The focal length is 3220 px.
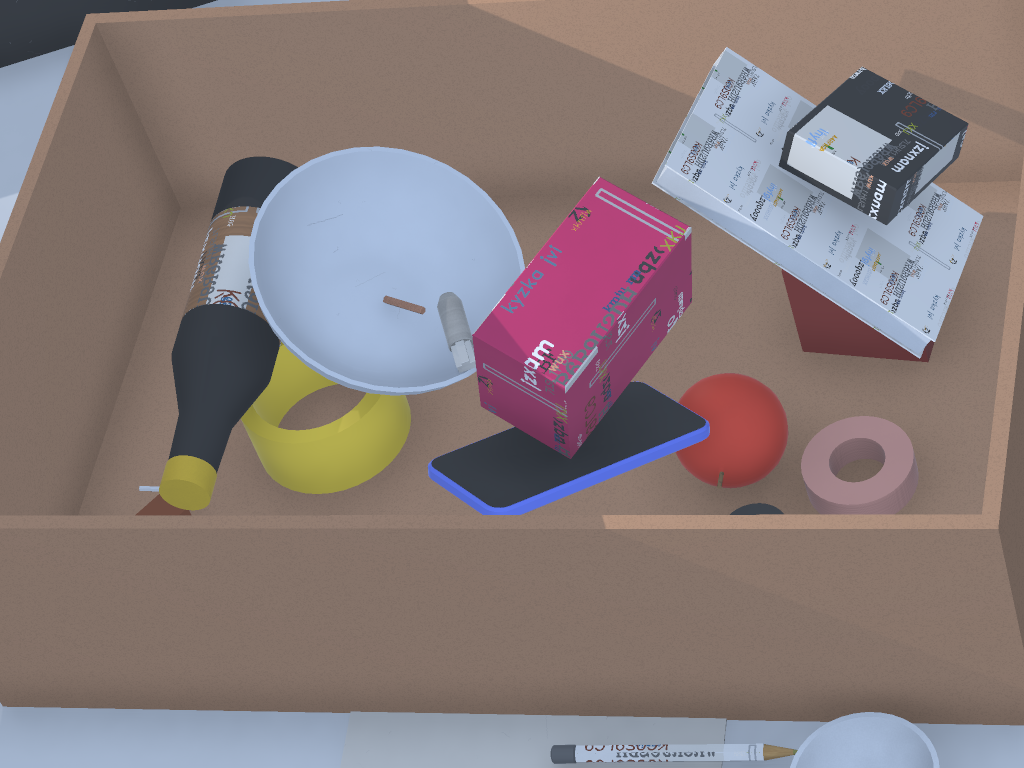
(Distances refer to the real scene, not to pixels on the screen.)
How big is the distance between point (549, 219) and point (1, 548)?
0.450m

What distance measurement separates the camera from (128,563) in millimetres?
1731

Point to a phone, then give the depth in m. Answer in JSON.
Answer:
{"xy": [550, 475], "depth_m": 1.742}

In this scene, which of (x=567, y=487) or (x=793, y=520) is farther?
(x=567, y=487)

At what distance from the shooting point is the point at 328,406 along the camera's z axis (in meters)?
1.959

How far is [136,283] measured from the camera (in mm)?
2037

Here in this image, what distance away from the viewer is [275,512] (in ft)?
6.278

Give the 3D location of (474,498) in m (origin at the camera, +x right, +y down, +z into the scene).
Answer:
(-0.020, 0.061, 1.726)

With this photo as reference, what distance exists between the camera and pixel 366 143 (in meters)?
2.024

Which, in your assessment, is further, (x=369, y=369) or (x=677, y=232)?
(x=369, y=369)

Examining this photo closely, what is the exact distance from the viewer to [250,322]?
1880 mm

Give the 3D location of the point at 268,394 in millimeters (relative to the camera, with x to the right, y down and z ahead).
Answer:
(-147, 6, 1942)

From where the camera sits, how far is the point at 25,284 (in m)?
1.886

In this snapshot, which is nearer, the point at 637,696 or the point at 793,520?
the point at 793,520

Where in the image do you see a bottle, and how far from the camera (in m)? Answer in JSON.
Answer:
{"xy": [220, 337], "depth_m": 1.868}

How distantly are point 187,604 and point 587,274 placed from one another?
0.925 ft

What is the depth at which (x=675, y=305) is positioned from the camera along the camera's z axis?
1779 millimetres

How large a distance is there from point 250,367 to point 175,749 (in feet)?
0.739

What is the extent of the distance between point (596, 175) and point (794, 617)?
0.442 meters
